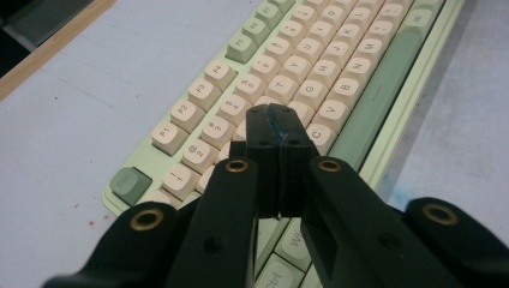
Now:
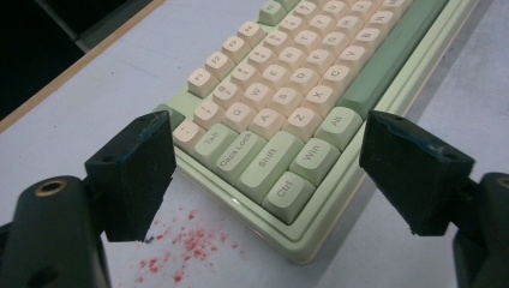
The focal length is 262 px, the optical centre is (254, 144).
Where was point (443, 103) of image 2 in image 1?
[420, 160]
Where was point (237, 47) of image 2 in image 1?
[205, 93]
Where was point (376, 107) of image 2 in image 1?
[360, 176]
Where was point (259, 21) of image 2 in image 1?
[228, 55]
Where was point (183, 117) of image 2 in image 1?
[150, 180]
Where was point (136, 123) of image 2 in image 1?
[98, 253]
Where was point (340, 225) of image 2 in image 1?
out of view
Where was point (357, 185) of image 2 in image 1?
hidden
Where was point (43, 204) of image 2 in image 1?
on the gripper
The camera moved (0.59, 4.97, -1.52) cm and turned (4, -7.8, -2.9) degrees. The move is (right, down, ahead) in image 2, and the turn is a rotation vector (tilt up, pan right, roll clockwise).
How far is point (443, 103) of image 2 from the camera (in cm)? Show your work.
In image 1: (420, 160)
Lens distortion: small
Without the rotation = (420, 160) rotated by (-4, 7.8, 2.9) degrees = (475, 192)
Parallax in y = 192 - 103 = 89 px
Pixels from centre = 192 - 144 = 48 px
Depth = (focal length × move down - pixels from centre × move ahead) / parallax = (262 × 4.97 - 48 × (-1.52)) / 89 = (1302.14 - (-72.96)) / 89 = 1375.1 / 89 = 15.5 cm
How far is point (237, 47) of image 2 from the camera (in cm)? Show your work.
In image 1: (205, 93)
Lens distortion: small
Without the rotation = (205, 93) rotated by (-4, 7.8, 2.9) degrees = (244, 111)
Parallax in y = 111 - 47 = 64 px
Pixels from centre = 111 - 144 = -33 px
Depth = (focal length × move down - pixels from centre × move ahead) / parallax = (262 × 4.97 - (-33) × (-1.52)) / 64 = (1302.14 - 50.16) / 64 = 1251.98 / 64 = 19.6 cm
